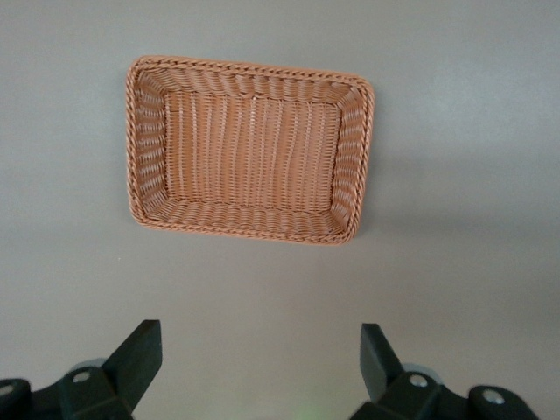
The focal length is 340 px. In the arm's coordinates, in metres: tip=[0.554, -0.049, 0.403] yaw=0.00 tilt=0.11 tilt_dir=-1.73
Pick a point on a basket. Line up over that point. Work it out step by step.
Basket: pixel (251, 150)
Where the gripper would land: (280, 203)
Gap right in the picture: about -0.045 m
Gap up in the picture: about 0.086 m
Picture right, in the arm's axes = (cos(yaw), sin(yaw)) = (cos(0.00), sin(0.00)) = (1.000, 0.000)
Picture up, in the arm's axes = (-sin(yaw), cos(yaw)) = (0.000, 1.000)
Move = gap right * picture right + gap up * picture up = -0.045 * (1.000, 0.000) + 0.086 * (0.000, 1.000) = (-0.045, 0.086) m
Goal = tip + move = (0.554, -0.049) + (-0.045, 0.086) = (0.509, 0.037) m
Distance to move = sqrt((-0.045)^2 + 0.086^2) = 0.097 m
Lined up before the move (within 0.02 m)? 0.097 >= 0.02, so no
